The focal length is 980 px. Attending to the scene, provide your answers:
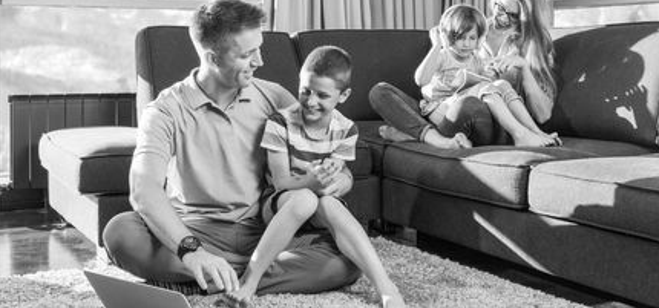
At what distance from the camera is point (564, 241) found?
2717 millimetres

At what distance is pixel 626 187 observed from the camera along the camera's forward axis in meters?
2.51

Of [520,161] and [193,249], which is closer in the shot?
[193,249]

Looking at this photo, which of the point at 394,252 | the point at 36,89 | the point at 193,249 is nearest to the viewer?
the point at 193,249

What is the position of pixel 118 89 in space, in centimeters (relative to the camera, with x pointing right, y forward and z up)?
(-114, 530, 35)

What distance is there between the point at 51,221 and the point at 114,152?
113cm

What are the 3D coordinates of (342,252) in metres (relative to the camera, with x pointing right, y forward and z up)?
(0.03, 2.65, -0.26)

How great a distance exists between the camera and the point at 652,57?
3368 millimetres

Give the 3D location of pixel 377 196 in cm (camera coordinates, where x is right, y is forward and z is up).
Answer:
(18, 361, -16)

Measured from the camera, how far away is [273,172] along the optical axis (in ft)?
8.79

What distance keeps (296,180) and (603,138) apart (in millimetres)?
1334

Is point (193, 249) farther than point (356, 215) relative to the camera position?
No

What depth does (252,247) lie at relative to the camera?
2701mm

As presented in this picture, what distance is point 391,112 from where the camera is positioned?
365 cm

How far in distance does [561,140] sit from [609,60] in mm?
327

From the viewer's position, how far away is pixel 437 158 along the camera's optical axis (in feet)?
10.7

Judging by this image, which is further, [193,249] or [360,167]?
[360,167]

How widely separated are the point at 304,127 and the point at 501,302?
27.7 inches

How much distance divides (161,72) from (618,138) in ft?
5.38

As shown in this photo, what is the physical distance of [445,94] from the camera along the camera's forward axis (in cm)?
365

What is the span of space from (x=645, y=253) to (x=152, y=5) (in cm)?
303

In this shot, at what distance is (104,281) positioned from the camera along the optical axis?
6.83 feet

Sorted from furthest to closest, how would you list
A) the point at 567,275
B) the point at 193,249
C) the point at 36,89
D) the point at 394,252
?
the point at 36,89
the point at 394,252
the point at 567,275
the point at 193,249
